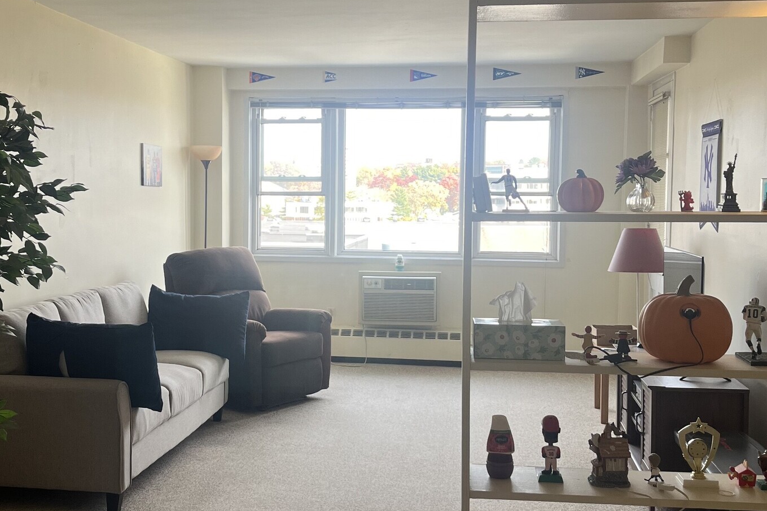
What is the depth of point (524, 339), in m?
2.463
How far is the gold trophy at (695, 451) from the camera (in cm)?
250.6
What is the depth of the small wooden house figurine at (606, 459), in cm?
245.5
